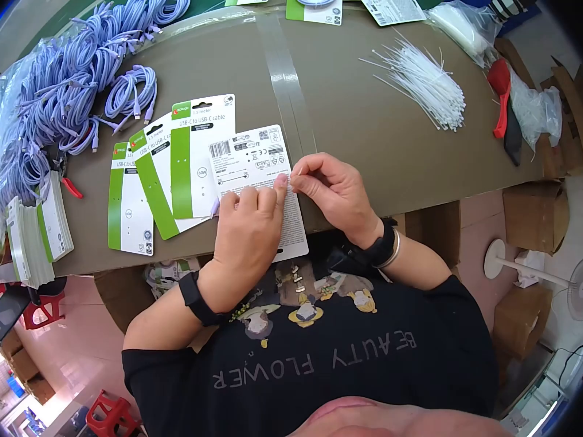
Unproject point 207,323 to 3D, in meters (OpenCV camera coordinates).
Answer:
(-0.097, 0.123, 0.227)

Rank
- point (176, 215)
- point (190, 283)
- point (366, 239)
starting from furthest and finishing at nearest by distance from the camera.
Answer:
point (176, 215) → point (366, 239) → point (190, 283)

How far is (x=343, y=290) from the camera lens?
246 millimetres

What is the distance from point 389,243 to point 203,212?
0.826 ft

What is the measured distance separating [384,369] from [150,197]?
37.0 cm

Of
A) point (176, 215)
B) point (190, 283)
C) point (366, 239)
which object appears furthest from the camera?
point (176, 215)

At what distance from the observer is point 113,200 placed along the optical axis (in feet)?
0.918

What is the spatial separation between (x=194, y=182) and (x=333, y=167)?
18.9 cm

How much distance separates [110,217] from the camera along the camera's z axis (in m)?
0.282

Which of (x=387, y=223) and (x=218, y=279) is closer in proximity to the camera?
(x=218, y=279)

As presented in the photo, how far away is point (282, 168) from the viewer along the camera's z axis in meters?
0.285

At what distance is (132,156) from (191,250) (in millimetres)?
180

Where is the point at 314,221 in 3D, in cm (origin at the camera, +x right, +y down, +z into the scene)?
(3.2, 0.4, 31.4)

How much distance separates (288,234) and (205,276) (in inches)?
4.84

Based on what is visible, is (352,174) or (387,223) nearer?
(352,174)

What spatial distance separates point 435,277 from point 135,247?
46.6 cm

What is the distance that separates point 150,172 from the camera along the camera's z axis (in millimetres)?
282

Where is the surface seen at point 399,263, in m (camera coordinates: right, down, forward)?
(0.146, 0.060, 0.272)

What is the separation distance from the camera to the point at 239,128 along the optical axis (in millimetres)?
294

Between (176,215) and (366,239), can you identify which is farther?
(176,215)

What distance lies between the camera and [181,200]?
11.34 inches

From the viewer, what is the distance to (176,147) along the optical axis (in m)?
0.283

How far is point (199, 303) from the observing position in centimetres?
21.6
